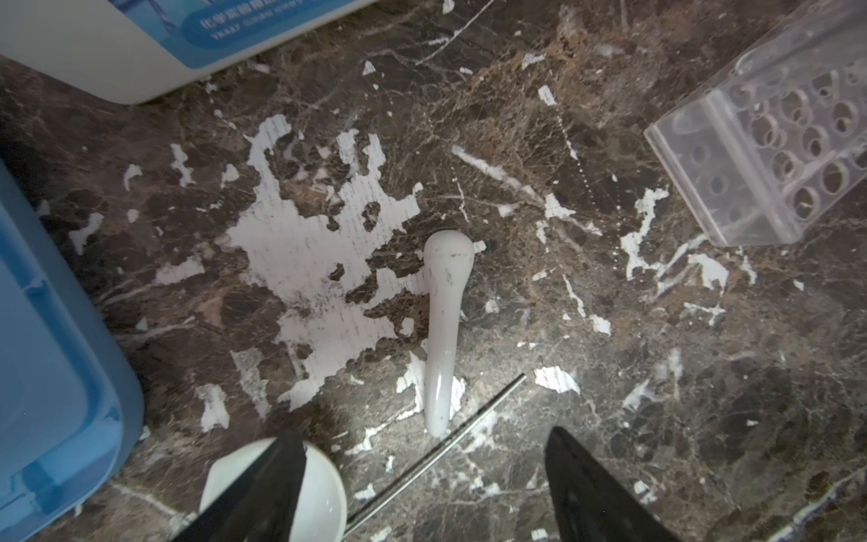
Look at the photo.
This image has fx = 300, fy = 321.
**If this photo were flipped left-to-right, would the blue lid seen at 70,390 appear to the right or left of the pestle seen at 449,254?**
Right.

**Does nudging the blue lid seen at 70,390 on its right side, as the camera sees it, move it farther or closer, relative to the pestle seen at 449,254?**
Farther.

**If the robot collected items in top-down order as shown in the photo, which of the pestle seen at 449,254 or the blue lid seen at 70,390 would be collected later?**
The blue lid.

